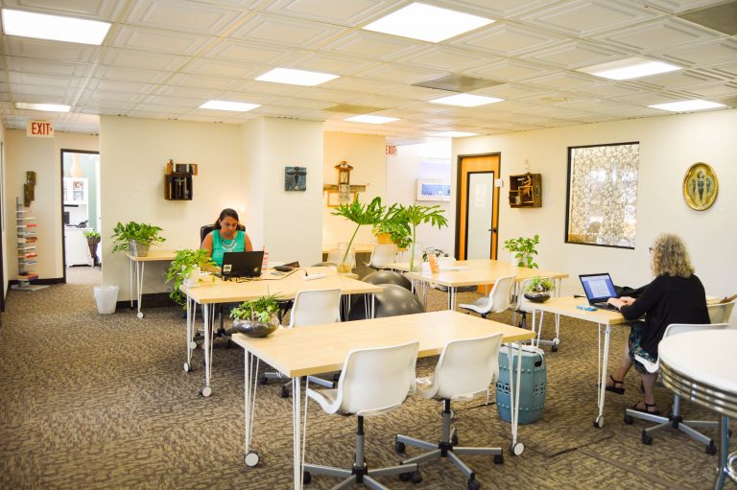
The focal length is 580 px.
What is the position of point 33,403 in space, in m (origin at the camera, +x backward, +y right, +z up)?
(-4.33, -2.49, -1.17)

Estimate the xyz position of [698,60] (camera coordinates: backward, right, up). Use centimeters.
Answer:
(-456, 257, 144)

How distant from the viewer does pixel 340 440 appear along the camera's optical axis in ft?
12.3

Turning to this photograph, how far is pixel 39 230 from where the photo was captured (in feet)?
33.2

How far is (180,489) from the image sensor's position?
122 inches

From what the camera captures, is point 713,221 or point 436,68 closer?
point 436,68

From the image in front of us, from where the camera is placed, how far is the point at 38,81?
5676 millimetres

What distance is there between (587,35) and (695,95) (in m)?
2.77

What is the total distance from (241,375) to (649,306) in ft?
10.9

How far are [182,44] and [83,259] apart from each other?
9.95m

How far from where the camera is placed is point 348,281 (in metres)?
5.46

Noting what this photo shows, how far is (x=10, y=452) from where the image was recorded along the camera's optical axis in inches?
137

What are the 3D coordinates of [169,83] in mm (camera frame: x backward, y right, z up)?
(-5824, -1985, 1607)

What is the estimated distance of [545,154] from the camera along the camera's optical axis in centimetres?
900

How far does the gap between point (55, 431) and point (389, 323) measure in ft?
7.56

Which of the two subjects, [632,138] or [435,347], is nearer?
[435,347]

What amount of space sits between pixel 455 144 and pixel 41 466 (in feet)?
28.6

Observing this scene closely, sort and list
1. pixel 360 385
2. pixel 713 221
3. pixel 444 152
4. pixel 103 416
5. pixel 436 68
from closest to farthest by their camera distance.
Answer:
pixel 360 385, pixel 103 416, pixel 436 68, pixel 713 221, pixel 444 152

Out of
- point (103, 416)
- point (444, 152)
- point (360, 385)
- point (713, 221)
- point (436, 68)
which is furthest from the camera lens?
point (444, 152)

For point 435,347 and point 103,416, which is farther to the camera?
point 103,416

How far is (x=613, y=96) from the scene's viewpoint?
20.3 ft

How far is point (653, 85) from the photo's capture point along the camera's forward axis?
5.55m

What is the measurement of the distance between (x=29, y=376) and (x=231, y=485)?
2.83m
